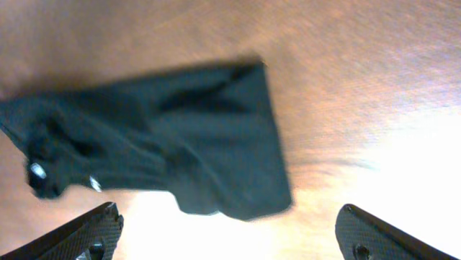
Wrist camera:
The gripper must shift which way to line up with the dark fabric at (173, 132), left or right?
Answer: Left
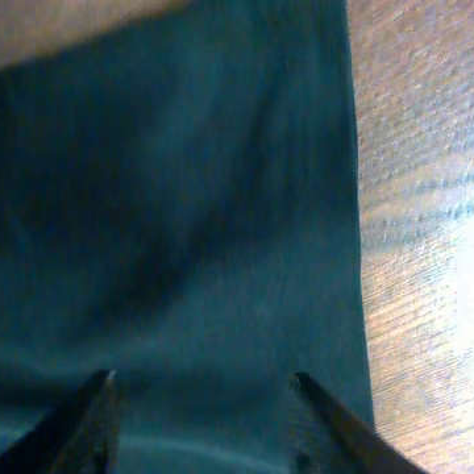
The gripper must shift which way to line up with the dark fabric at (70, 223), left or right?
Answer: Left
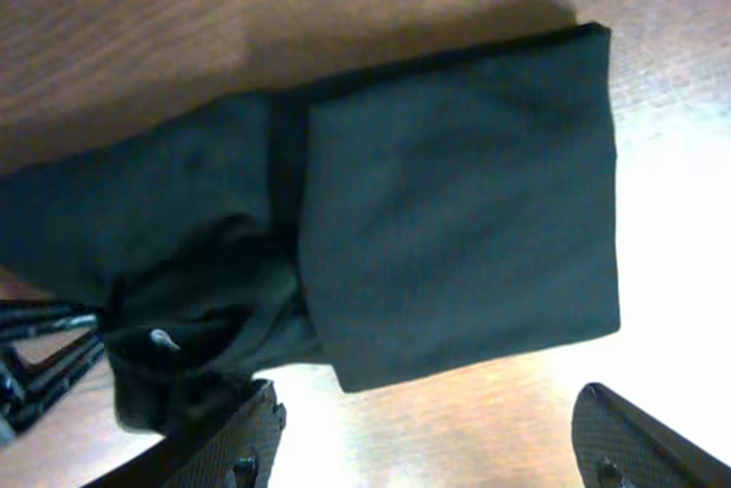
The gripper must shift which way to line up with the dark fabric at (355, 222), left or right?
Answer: Left
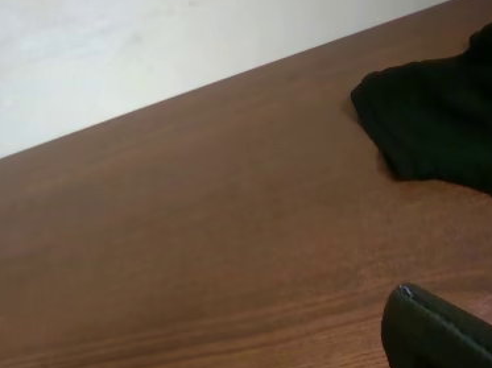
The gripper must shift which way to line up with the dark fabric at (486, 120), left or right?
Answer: Right
